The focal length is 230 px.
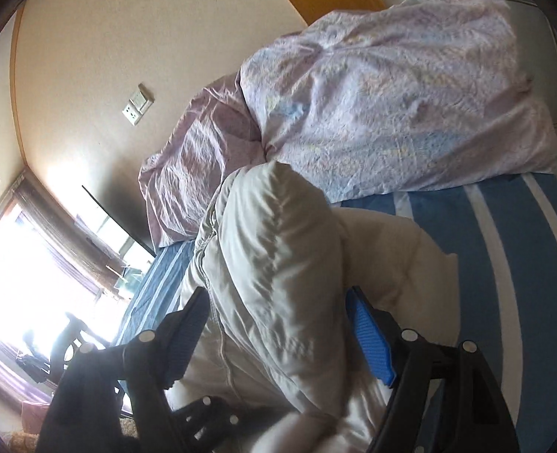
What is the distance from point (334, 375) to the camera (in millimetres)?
101

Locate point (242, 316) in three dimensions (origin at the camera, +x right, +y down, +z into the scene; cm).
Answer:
(-2.2, 5.4, 12.9)

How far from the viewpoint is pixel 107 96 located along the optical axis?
1.903 feet

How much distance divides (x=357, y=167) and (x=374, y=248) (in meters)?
0.248

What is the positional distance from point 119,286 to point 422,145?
111.21 inches

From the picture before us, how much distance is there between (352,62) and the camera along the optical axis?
0.256 m

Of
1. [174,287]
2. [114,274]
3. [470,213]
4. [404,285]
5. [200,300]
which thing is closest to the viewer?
[200,300]

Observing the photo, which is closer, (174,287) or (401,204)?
(401,204)

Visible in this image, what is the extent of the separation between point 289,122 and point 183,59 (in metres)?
0.368

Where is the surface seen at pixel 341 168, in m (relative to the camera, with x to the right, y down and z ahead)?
(0.105, -0.097, 0.364)

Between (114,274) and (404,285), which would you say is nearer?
(404,285)

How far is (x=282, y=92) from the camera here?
0.342 meters

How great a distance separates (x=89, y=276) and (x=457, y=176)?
4.391 meters

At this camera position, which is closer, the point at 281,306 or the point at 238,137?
the point at 281,306

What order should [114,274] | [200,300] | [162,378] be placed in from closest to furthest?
[162,378], [200,300], [114,274]

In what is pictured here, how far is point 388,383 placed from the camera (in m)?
0.058

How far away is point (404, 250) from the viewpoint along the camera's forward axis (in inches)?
5.20

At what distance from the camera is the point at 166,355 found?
0.214 ft

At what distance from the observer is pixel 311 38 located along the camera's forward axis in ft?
0.867

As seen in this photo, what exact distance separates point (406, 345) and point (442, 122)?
30.9cm

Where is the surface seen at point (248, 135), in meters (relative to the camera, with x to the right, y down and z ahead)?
(-0.066, -0.203, 0.481)

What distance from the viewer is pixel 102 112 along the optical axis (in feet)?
2.127

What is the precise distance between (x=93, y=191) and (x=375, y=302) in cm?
140.0
